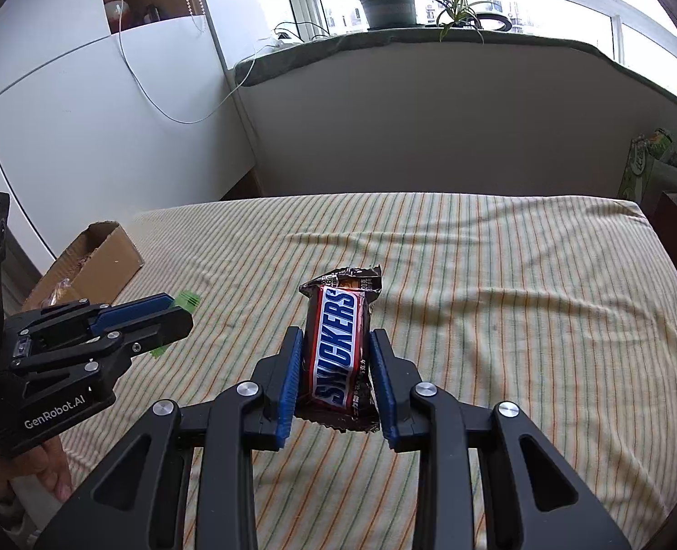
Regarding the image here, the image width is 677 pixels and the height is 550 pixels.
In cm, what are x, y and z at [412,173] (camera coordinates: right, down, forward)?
(19.0, -25.6, 66.3)

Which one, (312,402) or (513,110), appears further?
(513,110)

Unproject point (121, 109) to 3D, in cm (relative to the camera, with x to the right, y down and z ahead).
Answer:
(-42.4, -31.9, 35.0)

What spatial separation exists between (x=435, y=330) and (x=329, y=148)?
63.7 centimetres

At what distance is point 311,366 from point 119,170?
55.2 centimetres

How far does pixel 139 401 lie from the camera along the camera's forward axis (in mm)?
163

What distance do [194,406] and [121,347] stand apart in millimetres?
61

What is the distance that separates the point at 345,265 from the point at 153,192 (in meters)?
0.50

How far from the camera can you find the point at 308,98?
593 mm

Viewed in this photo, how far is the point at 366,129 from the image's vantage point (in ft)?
2.01

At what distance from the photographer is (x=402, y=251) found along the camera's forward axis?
0.731 ft

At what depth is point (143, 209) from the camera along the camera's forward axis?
46.7 centimetres

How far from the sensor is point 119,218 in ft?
1.35

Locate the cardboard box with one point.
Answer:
(90, 264)

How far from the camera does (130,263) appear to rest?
0.914ft

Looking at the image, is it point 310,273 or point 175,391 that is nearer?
point 175,391

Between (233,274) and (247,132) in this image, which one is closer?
(233,274)

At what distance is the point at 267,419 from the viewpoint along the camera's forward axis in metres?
0.07
